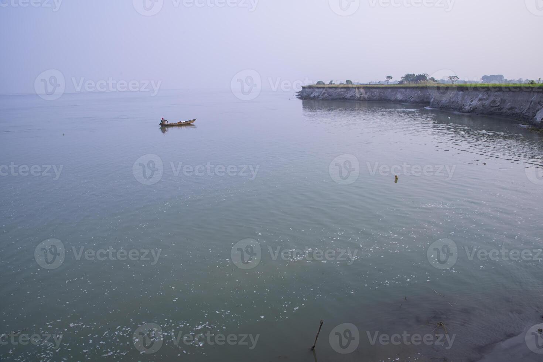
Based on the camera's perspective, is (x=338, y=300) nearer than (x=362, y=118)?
Yes

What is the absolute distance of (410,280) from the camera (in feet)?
42.9

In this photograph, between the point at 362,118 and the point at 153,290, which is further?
the point at 362,118

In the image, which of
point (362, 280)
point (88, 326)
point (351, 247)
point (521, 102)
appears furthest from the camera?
point (521, 102)

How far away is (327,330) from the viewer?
10539 mm

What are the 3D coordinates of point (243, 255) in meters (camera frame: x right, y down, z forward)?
(-1.36, 3.71, 15.16)

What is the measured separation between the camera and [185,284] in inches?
517

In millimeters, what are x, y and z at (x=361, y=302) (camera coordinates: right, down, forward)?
(3492, 4711, 11875)

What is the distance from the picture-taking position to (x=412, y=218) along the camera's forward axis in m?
18.5

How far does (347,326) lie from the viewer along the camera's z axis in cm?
1073

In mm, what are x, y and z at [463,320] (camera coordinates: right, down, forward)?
(6752, 4910, 10742)

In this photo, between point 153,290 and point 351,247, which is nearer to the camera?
point 153,290

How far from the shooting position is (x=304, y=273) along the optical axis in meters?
13.7

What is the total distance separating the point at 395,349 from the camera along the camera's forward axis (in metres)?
9.79

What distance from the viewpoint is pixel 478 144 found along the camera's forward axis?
38656 mm

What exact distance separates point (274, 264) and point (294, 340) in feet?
14.6

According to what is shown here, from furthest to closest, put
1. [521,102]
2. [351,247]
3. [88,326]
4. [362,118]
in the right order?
[362,118] > [521,102] > [351,247] > [88,326]

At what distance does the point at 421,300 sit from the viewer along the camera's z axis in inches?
467

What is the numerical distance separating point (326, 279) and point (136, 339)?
766 centimetres

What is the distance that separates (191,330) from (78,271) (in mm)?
7186

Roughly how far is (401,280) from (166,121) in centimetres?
5589

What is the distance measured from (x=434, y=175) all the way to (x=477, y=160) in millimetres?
8393

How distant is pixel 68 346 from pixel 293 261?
359 inches
